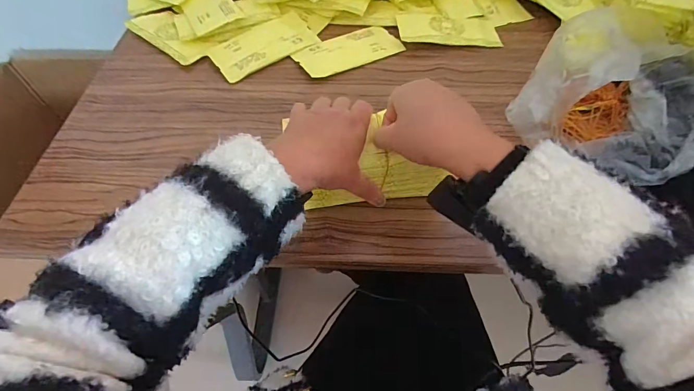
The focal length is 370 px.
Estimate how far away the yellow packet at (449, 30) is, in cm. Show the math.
Edges: (397, 27), (498, 34)
True size ≈ 17.4 cm
Size in the image = √((498 - 397)² + (34 - 27)²) = 101 px
Depth = focal length · true size / size in the image = 370 · 17.4 / 101 = 63.7 cm
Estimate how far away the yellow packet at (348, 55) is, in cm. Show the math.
Edges: (301, 66), (394, 36)
True size ≈ 16.2 cm
Size in the image = √((394 - 301)² + (66 - 36)²) = 98 px
Depth = focal length · true size / size in the image = 370 · 16.2 / 98 = 61.2 cm
